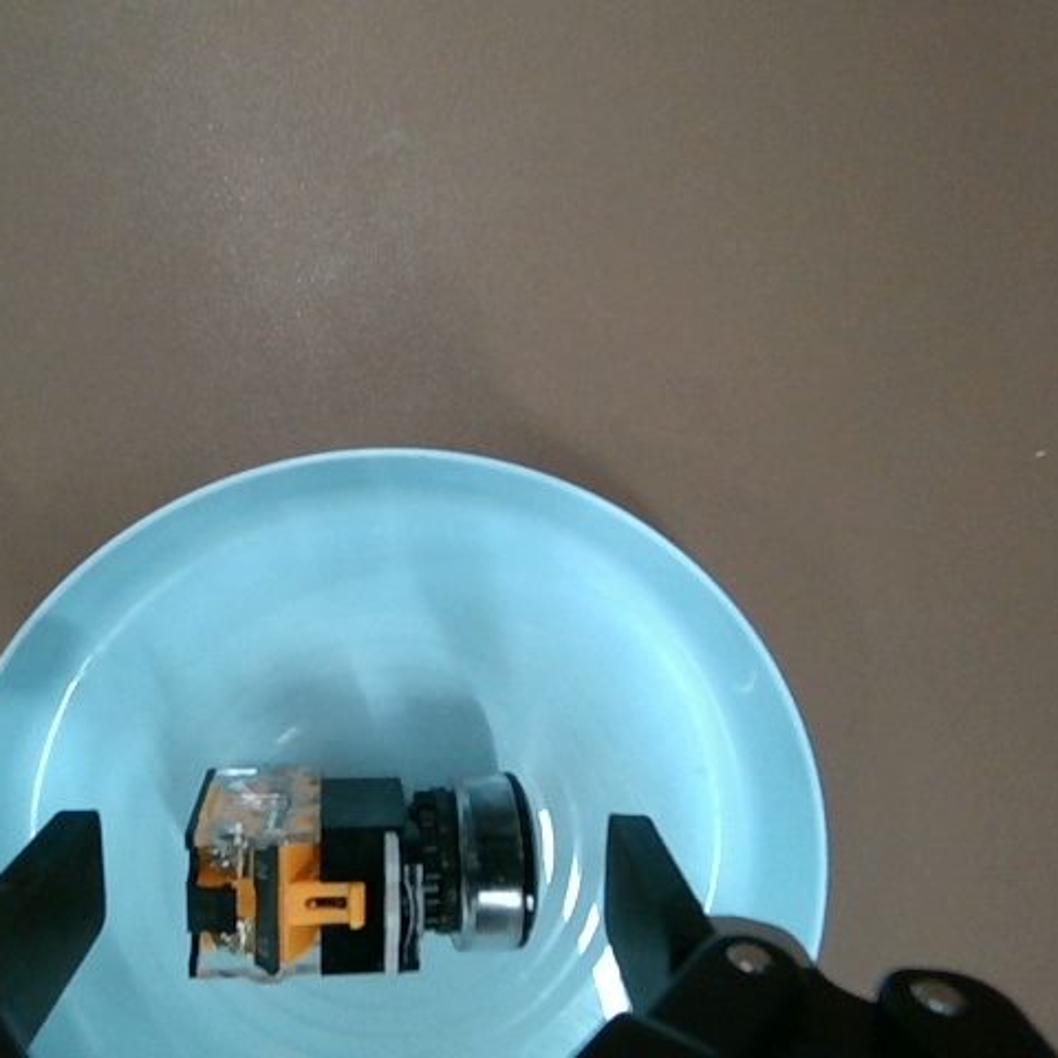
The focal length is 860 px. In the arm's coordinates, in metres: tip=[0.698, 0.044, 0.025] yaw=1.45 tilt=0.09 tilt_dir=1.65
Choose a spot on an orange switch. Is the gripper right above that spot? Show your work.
Orange switch: pixel (360, 869)
Going straight down, the gripper lands at: (354, 861)
Offset right in the image ~ 0.001 m
Offset up in the image ~ -0.002 m
Image right, in the arm's axes = (cos(yaw), sin(yaw)) = (cos(1.45), sin(1.45)) = (0.121, 0.993)
Image up, in the arm's axes = (-sin(yaw), cos(yaw)) = (-0.993, 0.121)
Move = offset right * image right + offset up * image up = 0.001 * (0.121, 0.993) + (-0.002) * (-0.993, 0.121) = (0.002, 0.001) m
Goal = tip + move = (0.698, 0.044) + (0.002, 0.001) = (0.700, 0.045) m
Distance to move = sqrt(0.002**2 + 0.001**2) = 0.002 m
Lined up (within 0.02 m)? 0.002 < 0.02, so yes
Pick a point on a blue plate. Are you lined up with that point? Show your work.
Blue plate: pixel (622, 596)
Going straight down, the gripper lands at: (354, 861)
Offset right in the image ~ 0.061 m
Offset up in the image ~ 0.046 m
Image right, in the arm's axes = (cos(yaw), sin(yaw)) = (cos(1.45), sin(1.45)) = (0.121, 0.993)
Image up, in the arm's axes = (-sin(yaw), cos(yaw)) = (-0.993, 0.121)
Move = offset right * image right + offset up * image up = 0.061 * (0.121, 0.993) + 0.046 * (-0.993, 0.121) = (-0.038, 0.066) m
Goal = tip + move = (0.698, 0.044) + (-0.038, 0.066) = (0.660, 0.110) m
Distance to move = sqrt((-0.038)**2 + 0.066**2) = 0.076 m
Lined up (within 0.02 m)? 0.076 >= 0.02, so no
